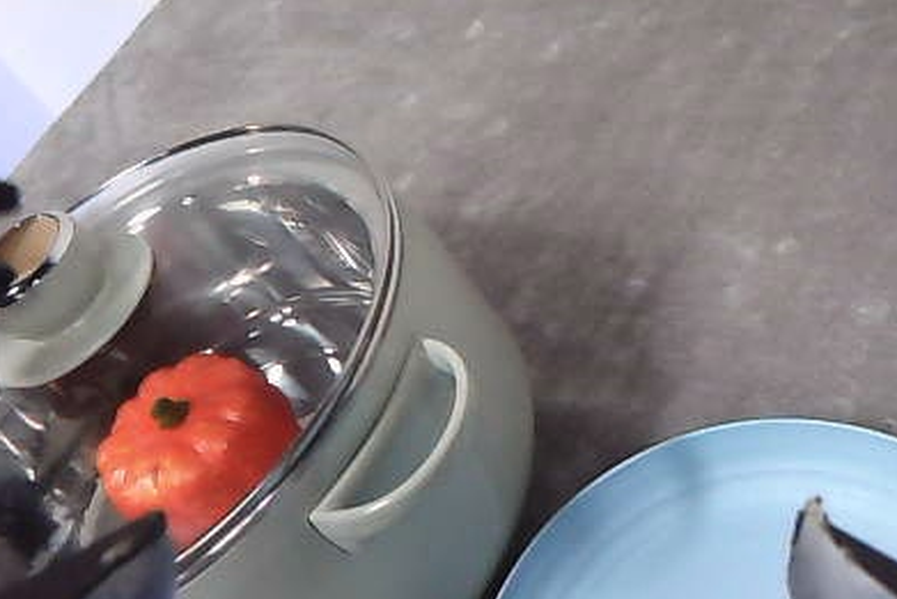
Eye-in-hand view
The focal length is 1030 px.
Which of the image's two halves, right or left, should you print if you want the pumpkin in the print?
A) right
B) left
=> B
If only the left half of the picture were kept, would the pumpkin be cropped out?
A) no
B) yes
=> A
Turn the image a quarter turn counterclockwise. Which of the pumpkin or the lid would then be further right?
A) the lid
B) the pumpkin
=> B
Swinging the camera right or left would put the lid farther from the centre of view. Which is it?
A) right
B) left
=> A
